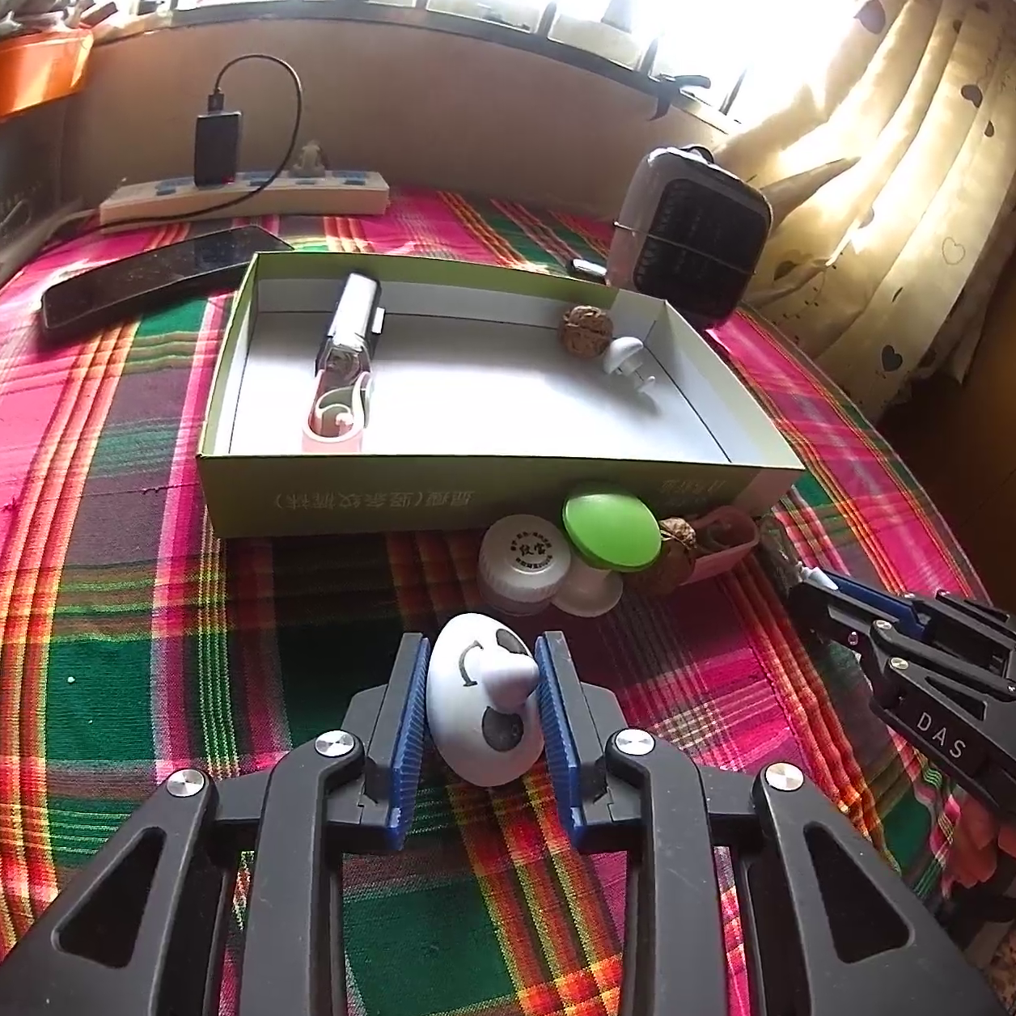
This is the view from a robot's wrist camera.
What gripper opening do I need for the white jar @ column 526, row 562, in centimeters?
2.6 cm
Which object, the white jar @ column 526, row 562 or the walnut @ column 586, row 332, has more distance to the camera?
the walnut
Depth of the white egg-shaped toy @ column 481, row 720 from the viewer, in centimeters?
10.3 cm
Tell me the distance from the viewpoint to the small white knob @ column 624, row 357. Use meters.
0.242 m
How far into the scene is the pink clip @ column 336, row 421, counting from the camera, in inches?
6.4 in
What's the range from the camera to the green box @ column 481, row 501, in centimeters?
15.4 cm
